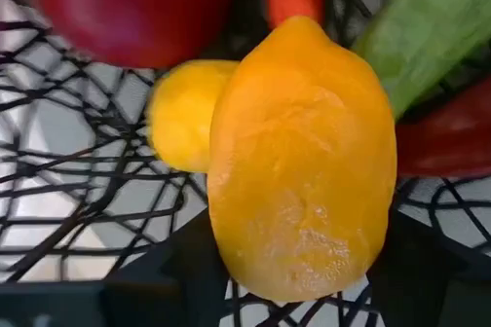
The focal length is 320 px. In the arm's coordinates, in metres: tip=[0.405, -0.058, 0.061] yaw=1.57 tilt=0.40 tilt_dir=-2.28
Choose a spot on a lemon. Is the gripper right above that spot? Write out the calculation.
Lemon: pixel (180, 111)
Where the gripper would land: (291, 211)
Offset right in the image ≈ -0.046 m
Offset up in the image ≈ 0.035 m
Image right, in the arm's axes = (cos(yaw), sin(yaw)) = (cos(1.57), sin(1.57)) = (0.001, 1.000)
Image up, in the arm's axes = (-sin(yaw), cos(yaw)) = (-1.000, 0.001)
Move = offset right × image right + offset up × image up = -0.046 × (0.001, 1.000) + 0.035 × (-1.000, 0.001) = (-0.035, -0.046) m
New position = tip + move = (0.405, -0.058) + (-0.035, -0.046) = (0.370, -0.104) m
Length of the move = √((-0.035)² + (-0.046)²) = 0.058 m
Lined up (within 0.02 m)? 0.058 ≥ 0.02, so no
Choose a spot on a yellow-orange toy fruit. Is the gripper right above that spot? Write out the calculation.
Yellow-orange toy fruit: pixel (298, 169)
Where the gripper would land: (291, 211)
Offset right in the image ≈ 0.010 m
Offset up in the image ≈ 0.020 m
Image right, in the arm's axes = (cos(yaw), sin(yaw)) = (cos(1.57), sin(1.57)) = (0.001, 1.000)
Image up, in the arm's axes = (-sin(yaw), cos(yaw)) = (-1.000, 0.001)
Move = offset right × image right + offset up × image up = 0.010 × (0.001, 1.000) + 0.020 × (-1.000, 0.001) = (-0.020, 0.010) m
New position = tip + move = (0.405, -0.058) + (-0.020, 0.010) = (0.385, -0.048) m
Length of the move = √((-0.020)² + 0.010²) = 0.022 m
Lined up (within 0.02 m)? 0.022 ≥ 0.02, so no
